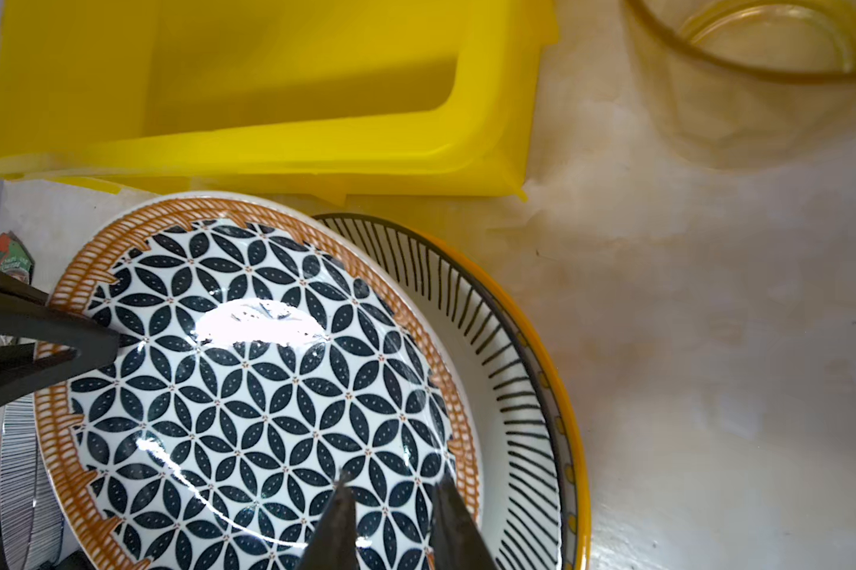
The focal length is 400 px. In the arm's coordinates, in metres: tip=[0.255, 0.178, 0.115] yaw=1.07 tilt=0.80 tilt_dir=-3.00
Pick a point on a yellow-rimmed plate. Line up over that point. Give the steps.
Yellow-rimmed plate: pixel (580, 511)
Spot straight below the gripper: (486, 437)
Error right in the image ≈ 0.034 m
Error up in the image ≈ -0.018 m
Image right, in the arm's axes = (cos(yaw), sin(yaw)) = (cos(1.07), sin(1.07)) = (0.480, 0.877)
Image up, in the arm's axes = (-sin(yaw), cos(yaw)) = (-0.877, 0.480)
Move = error right * image right + error up * image up = 0.034 * (0.480, 0.877) + (-0.018) * (-0.877, 0.480) = (0.032, 0.021) m
Target = tip + move = (0.255, 0.178) + (0.032, 0.021) = (0.287, 0.199) m
Distance to move = sqrt(0.032^2 + 0.021^2) = 0.038 m
Lined up to begin with (within 0.02 m)? 0.038 >= 0.02, so no
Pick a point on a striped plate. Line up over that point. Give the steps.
Striped plate: pixel (516, 382)
Spot straight below the gripper: (486, 437)
Error right in the image ≈ 0.017 m
Error up in the image ≈ 0.022 m
Image right, in the arm's axes = (cos(yaw), sin(yaw)) = (cos(1.07), sin(1.07)) = (0.480, 0.877)
Image up, in the arm's axes = (-sin(yaw), cos(yaw)) = (-0.877, 0.480)
Move = error right * image right + error up * image up = 0.017 * (0.480, 0.877) + 0.022 * (-0.877, 0.480) = (-0.011, 0.025) m
Target = tip + move = (0.255, 0.178) + (-0.011, 0.025) = (0.244, 0.203) m
Distance to move = sqrt((-0.011)^2 + 0.025^2) = 0.027 m
Lined up to begin with (within 0.02 m)? 0.027 >= 0.02, so no
